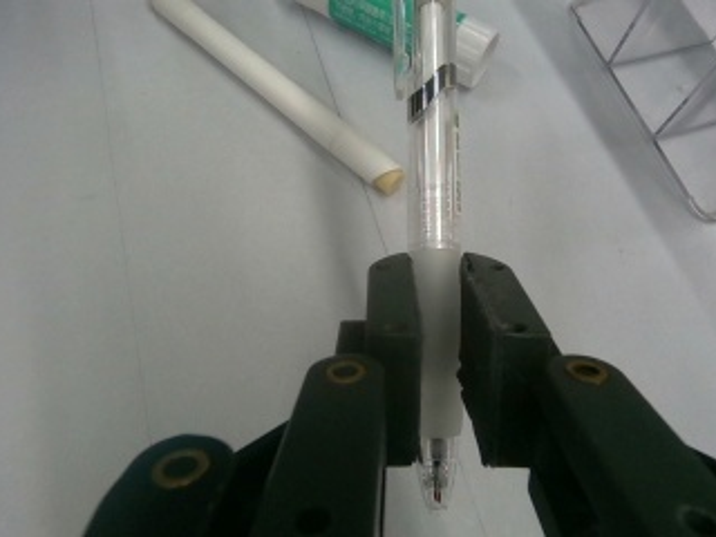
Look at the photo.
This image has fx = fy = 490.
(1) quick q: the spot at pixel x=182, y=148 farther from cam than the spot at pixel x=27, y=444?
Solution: yes
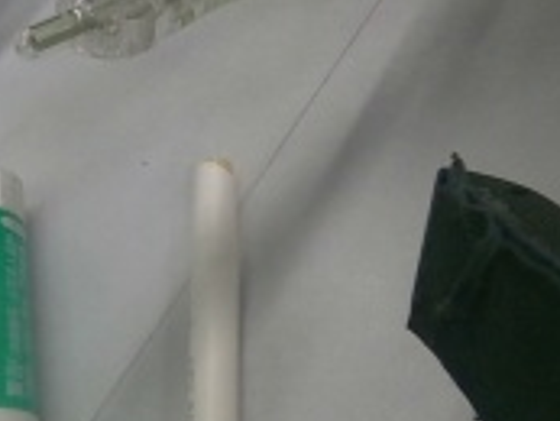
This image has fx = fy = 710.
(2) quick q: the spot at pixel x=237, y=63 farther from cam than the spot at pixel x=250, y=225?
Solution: yes
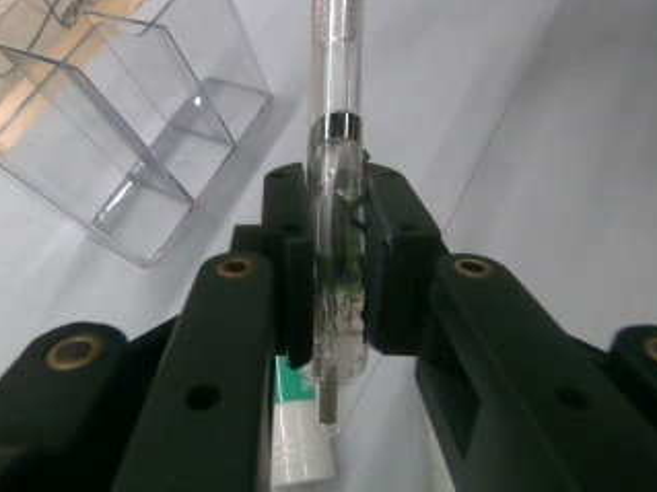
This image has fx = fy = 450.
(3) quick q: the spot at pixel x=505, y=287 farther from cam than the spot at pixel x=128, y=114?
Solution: no
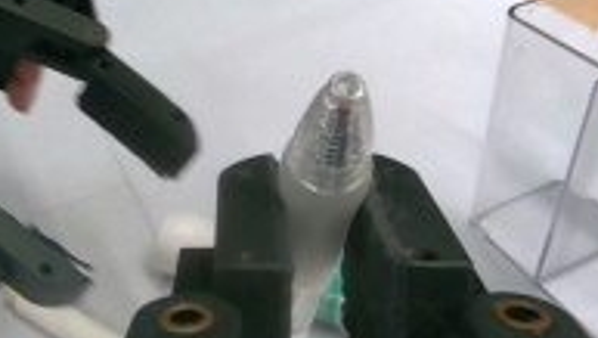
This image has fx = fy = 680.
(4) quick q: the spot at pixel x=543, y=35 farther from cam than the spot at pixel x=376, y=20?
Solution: no
